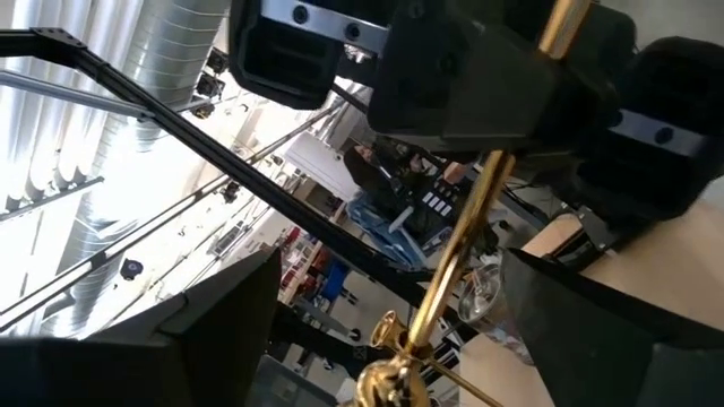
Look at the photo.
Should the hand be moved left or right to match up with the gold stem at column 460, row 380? right
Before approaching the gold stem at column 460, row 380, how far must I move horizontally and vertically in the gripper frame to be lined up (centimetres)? 7.1 cm to the right / 18.5 cm down
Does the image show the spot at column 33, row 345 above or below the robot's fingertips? below
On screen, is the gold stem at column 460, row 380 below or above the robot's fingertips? below
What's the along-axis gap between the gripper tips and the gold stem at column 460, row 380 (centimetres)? 13.0 cm
